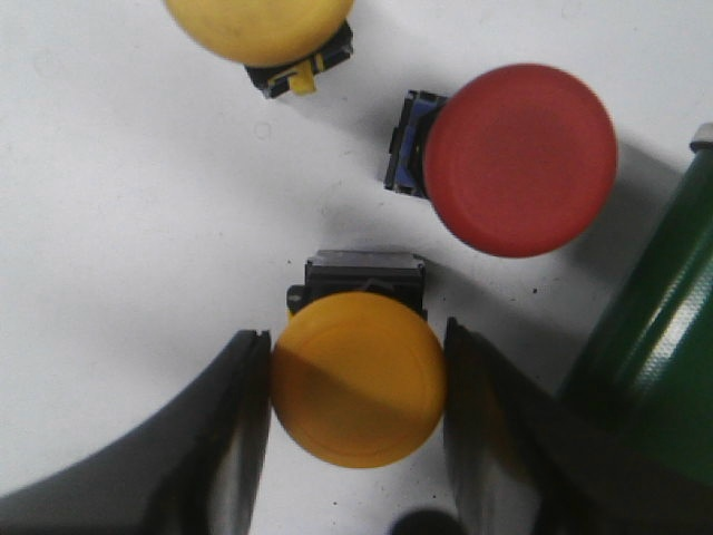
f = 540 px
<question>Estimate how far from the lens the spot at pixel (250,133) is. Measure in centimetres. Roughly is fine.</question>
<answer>Approximately 18 cm</answer>
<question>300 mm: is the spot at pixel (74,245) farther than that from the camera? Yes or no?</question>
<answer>No</answer>
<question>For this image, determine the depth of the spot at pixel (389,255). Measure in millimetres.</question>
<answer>Approximately 177 mm</answer>
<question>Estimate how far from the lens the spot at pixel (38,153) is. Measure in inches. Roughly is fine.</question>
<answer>Approximately 7 in</answer>
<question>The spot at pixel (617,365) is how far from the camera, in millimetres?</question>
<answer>Approximately 127 mm</answer>
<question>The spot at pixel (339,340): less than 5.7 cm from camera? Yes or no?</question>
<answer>No</answer>
